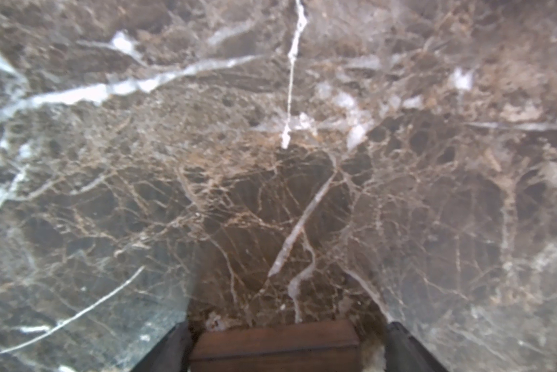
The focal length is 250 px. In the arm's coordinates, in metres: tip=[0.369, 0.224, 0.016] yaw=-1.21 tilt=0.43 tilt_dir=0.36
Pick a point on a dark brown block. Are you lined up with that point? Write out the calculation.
Dark brown block: at (276, 371)
Spot straight below the gripper: (288, 337)
Offset right in the picture ≈ -0.004 m
Offset up in the picture ≈ -0.004 m
Picture right, in the arm's axes = (cos(yaw), sin(yaw)) = (cos(-1.21), sin(-1.21)) = (0.353, -0.936)
Picture up, in the arm's axes = (-sin(yaw), cos(yaw)) = (0.936, 0.353)
Move = offset right × picture right + offset up × picture up = -0.004 × (0.353, -0.936) + (-0.004) × (0.936, 0.353) = (-0.005, 0.002) m
Target = tip + move = (0.369, 0.224) + (-0.005, 0.002) = (0.364, 0.226) m
Distance to move = √((-0.005)² + 0.002²) = 0.005 m
Lined up (within 0.02 m)? 0.005 < 0.02, so yes
